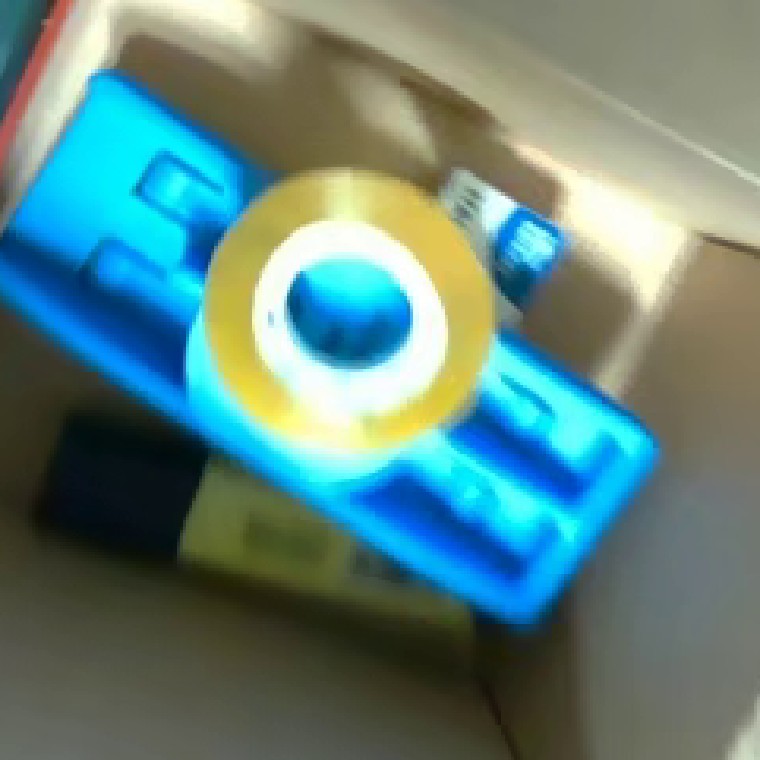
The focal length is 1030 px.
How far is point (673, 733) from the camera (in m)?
0.190
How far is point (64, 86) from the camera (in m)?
0.227
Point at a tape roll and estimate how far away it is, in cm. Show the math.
Pixel: (348, 285)
Edges: (203, 312), (493, 312)
Apparent span = 493 - 203 = 290 px
Real span ≈ 5.4 cm
Distance = focal length × real span / apparent span = 1030 × 5.4 / 290 = 19.2 cm
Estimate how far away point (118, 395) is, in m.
0.238
